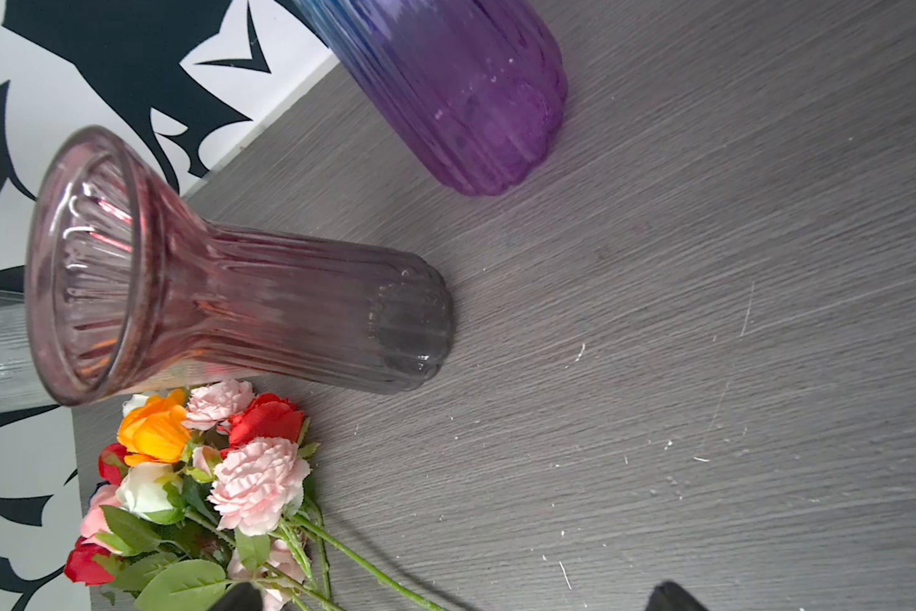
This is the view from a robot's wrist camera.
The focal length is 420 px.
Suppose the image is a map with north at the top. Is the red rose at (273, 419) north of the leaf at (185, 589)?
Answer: Yes.
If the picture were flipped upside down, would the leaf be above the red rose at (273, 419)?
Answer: Yes.
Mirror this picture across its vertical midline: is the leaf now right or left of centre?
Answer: Right.
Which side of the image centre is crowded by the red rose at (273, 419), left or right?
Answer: Left.
